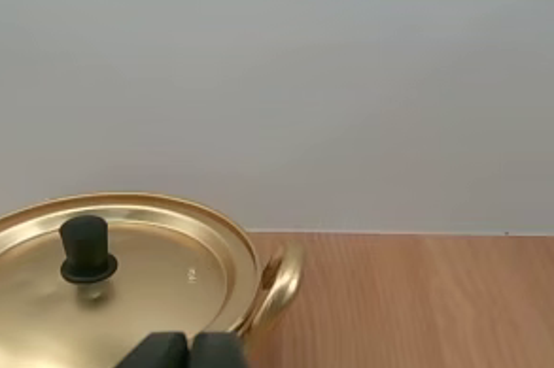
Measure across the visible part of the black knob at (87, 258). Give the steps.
Real size ≈ 3.3 cm
Endpoints: (86, 214), (89, 283)
Size in pixels = √((89 - 86)² + (283 - 214)²) = 69 px
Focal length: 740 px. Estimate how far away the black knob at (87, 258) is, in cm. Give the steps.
Depth = focal length × real size / size in pixels = 740 × 3.3 / 69 = 35.4 cm
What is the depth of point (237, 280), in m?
0.347
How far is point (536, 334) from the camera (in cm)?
42.8
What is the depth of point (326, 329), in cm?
43.9
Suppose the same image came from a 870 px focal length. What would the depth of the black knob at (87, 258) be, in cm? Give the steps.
Depth = focal length × real size / size in pixels = 870 × 3.3 / 69 = 41.6 cm
